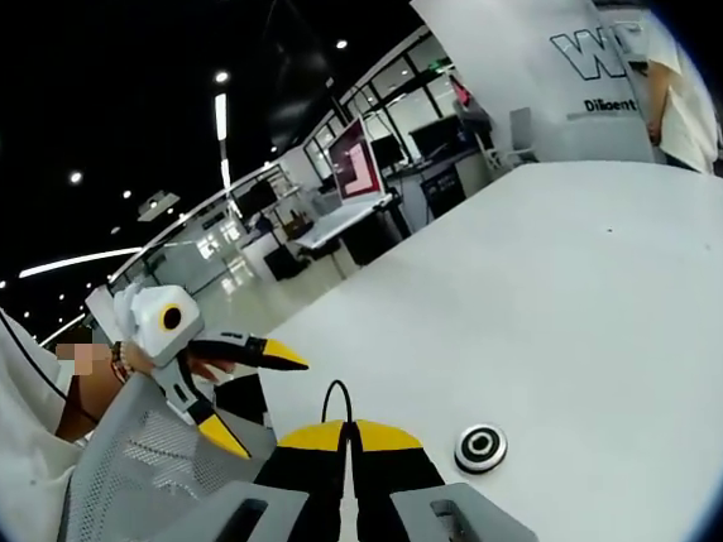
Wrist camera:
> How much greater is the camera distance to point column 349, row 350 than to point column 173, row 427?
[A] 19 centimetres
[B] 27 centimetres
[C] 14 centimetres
[A]
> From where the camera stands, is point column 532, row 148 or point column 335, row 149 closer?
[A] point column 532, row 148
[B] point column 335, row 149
[B]
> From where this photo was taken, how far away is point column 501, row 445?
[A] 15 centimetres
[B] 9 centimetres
[A]
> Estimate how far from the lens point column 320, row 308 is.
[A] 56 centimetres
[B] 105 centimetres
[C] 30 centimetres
[A]
